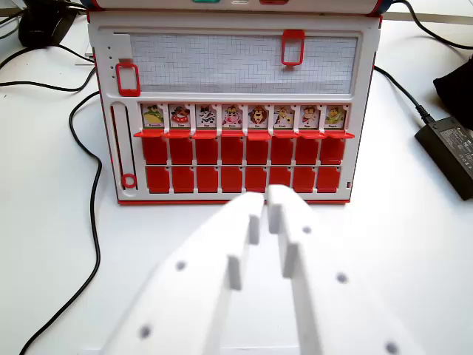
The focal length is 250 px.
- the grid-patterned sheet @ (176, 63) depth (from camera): 28.5 cm
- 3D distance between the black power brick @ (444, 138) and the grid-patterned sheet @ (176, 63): 39.0 cm
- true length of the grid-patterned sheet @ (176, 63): 24.2 cm
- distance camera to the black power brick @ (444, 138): 37.7 cm
